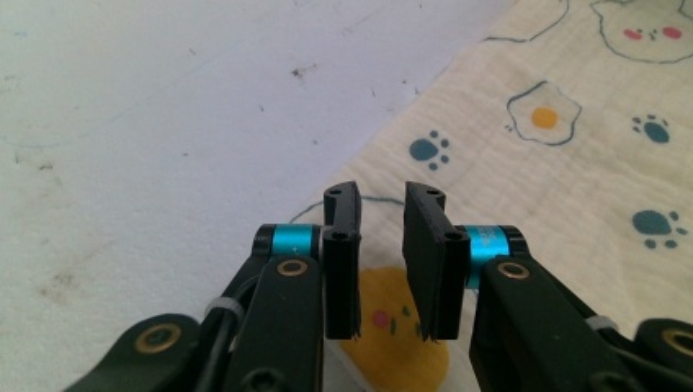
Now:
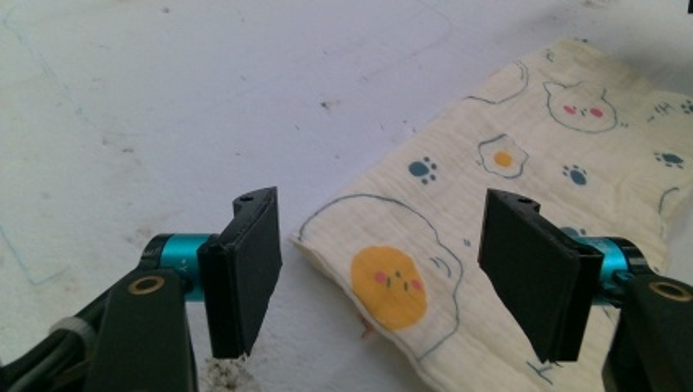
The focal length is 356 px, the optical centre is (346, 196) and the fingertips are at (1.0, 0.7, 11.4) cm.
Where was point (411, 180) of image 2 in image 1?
[413, 167]
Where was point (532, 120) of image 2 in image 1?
[580, 56]
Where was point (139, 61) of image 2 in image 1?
[63, 46]
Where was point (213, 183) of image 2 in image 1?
[153, 199]
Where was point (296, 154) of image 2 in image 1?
[261, 145]
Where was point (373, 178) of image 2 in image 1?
[360, 171]
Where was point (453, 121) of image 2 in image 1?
[469, 74]
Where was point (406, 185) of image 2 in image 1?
[407, 175]
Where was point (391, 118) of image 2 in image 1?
[385, 79]
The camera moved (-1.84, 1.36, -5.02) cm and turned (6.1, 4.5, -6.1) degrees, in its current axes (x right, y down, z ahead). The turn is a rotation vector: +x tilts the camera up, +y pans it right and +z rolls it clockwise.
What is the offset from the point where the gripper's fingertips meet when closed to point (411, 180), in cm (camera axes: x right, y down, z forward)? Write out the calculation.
Match in image 1: (413, 167)
Lens distortion: small
Corrected for the turn = (413, 167) rotated by (-6.1, -4.5, 6.1) degrees = (385, 211)
Parallax in y = 211 - 180 = 31 px
Pixels from centre = 211 - 196 = 15 px
Depth = (focal length · move down - pixels from centre · move ahead) / parallax = (356 · 1.36 - 15 · (-5.02)) / 31 = (484.16 - (-75.3)) / 31 = 559.46 / 31 = 18.0 cm
Right of the camera = (x - centre x) · depth / focal length = (411 - 346) · 18.0 / 356 = 3.3 cm
Down from the camera = (y - centre y) · depth / focal length = (180 - 196) · 18.0 / 356 = -0.8 cm
Offset = (right, down, depth) - fingertips = (3.3, -0.8, 18.0) - (1.0, 0.7, 11.4) = (2.3, -1.5, 6.6) cm
Between the fingers? no
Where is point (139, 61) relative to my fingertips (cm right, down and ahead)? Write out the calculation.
Match in image 1: (63, 46)
Lens distortion: small
Corrected for the turn = (63, 46) rotated by (-6.1, -4.5, 6.1) degrees = (45, 50)
Parallax in x = 45 - 139 = -94 px
Pixels from centre = 45 - 346 = -301 px
Depth = (focal length · move right - pixels from centre · move ahead) / parallax = (356 · (-1.84) - (-301) · (-5.02)) / (-94) = (-655.04 - 1511.02) / (-94) = -2166.06 / (-94) = 23.0 cm
Right of the camera = (x - centre x) · depth / focal length = (139 - 346) · 23.0 / 356 = -13.4 cm
Down from the camera = (y - centre y) · depth / focal length = (61 - 196) · 23.0 / 356 = -8.7 cm
Offset = (right, down, depth) - fingertips = (-13.4, -8.7, 23.0) - (1.0, 0.7, 11.4) = (-14.4, -9.4, 11.6) cm
Between the fingers? no
